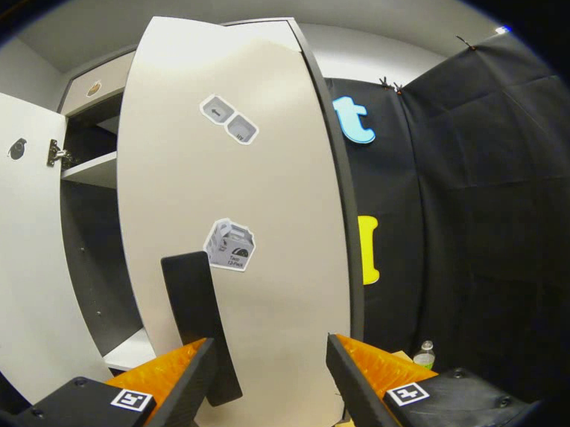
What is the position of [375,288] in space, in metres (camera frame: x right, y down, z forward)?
(0.410, 0.368, 0.963)

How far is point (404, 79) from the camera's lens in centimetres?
113.9

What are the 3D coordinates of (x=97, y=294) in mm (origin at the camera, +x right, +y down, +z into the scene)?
(-402, 189, 369)

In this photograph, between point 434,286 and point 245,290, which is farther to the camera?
point 434,286

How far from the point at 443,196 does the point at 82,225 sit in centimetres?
126.2

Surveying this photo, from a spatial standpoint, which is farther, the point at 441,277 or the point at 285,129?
the point at 441,277

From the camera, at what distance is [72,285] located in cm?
29.7

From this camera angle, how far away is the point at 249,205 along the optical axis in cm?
27.9

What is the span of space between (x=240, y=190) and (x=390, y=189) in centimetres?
91.5

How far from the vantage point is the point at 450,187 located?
2.819 feet

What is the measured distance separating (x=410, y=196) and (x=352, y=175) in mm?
316

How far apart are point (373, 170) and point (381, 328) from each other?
838 millimetres

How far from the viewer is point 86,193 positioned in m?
0.389

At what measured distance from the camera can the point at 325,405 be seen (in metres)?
0.288

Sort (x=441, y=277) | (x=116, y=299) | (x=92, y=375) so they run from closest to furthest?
(x=92, y=375) < (x=116, y=299) < (x=441, y=277)

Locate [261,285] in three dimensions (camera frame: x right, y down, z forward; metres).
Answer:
(-0.027, 0.099, 0.277)

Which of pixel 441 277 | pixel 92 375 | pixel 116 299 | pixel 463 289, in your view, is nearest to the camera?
pixel 92 375

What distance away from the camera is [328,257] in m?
0.300

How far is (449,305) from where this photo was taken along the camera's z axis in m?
0.821

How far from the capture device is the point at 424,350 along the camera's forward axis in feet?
1.526

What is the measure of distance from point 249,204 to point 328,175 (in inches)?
4.47

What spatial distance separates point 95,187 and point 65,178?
0.115 m

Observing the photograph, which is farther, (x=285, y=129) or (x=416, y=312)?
(x=416, y=312)
